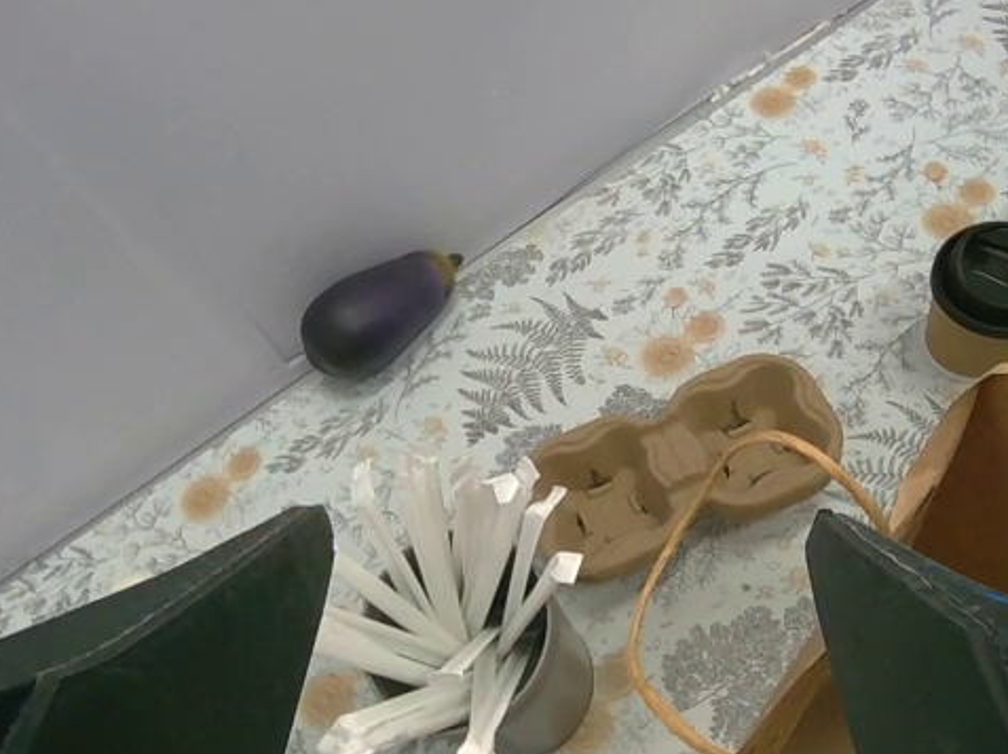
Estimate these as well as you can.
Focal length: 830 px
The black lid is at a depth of 0.533 metres.
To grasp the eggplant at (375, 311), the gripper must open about 0.069 metres.
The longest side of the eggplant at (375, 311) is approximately 0.134 metres.
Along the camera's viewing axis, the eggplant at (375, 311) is 0.647 metres out.
